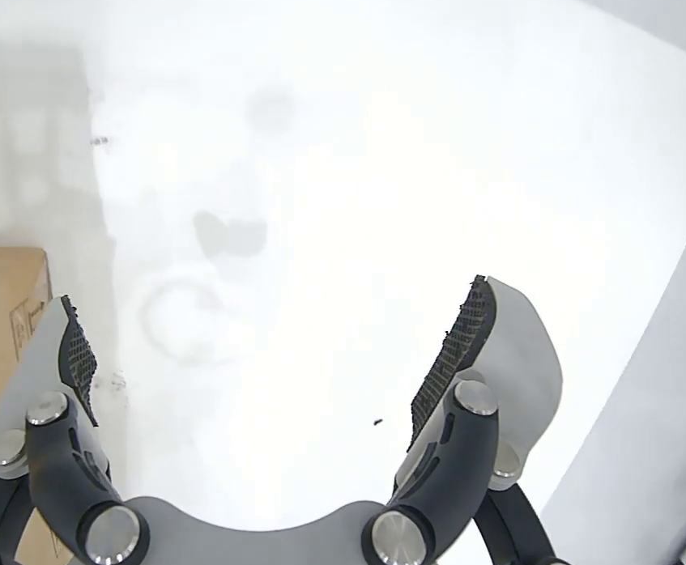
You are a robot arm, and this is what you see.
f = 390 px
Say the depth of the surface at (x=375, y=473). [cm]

34.0

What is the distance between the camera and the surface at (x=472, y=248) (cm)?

29.1

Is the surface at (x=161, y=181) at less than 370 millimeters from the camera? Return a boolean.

True

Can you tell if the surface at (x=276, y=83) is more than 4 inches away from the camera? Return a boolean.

True

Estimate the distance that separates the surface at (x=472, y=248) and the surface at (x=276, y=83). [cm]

17.4

